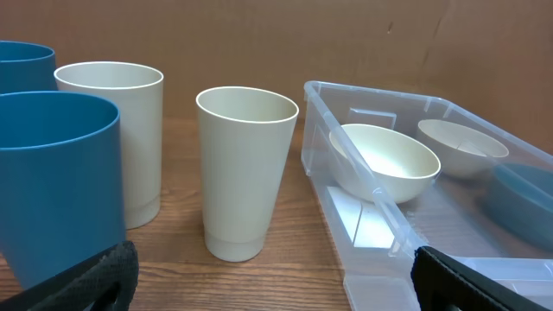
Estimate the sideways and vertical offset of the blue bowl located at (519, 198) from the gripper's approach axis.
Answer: Right: 0.32 meters, then down: 0.14 meters.
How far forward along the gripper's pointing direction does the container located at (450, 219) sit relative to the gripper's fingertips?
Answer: 0.26 meters.
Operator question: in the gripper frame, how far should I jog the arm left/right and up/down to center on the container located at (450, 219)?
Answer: Right: 0.26 meters, then down: 0.20 meters.
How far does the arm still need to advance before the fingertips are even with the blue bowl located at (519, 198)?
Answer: 0.24 meters.
